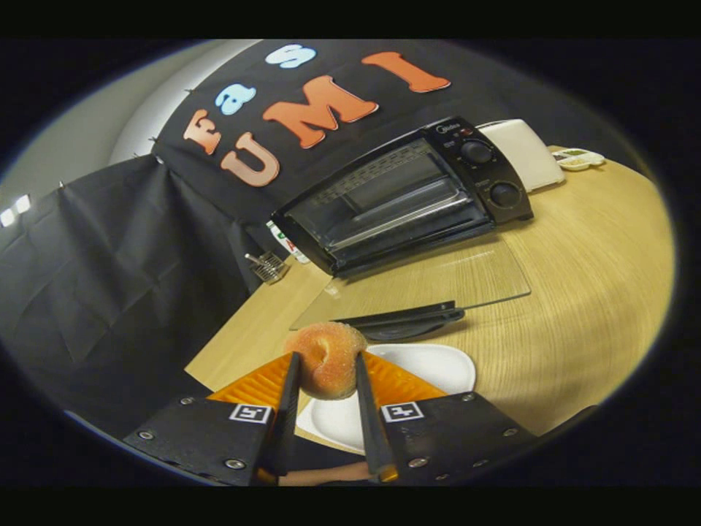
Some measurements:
> Quick check: how far is point (363, 365) from the white plate located at (431, 365)? Report lengths in mm. Not visible? Then just say 'None'.
91 millimetres.
> Tell me how far it is between point (426, 279) and point (408, 299). Report lengths in mm.
39 millimetres.
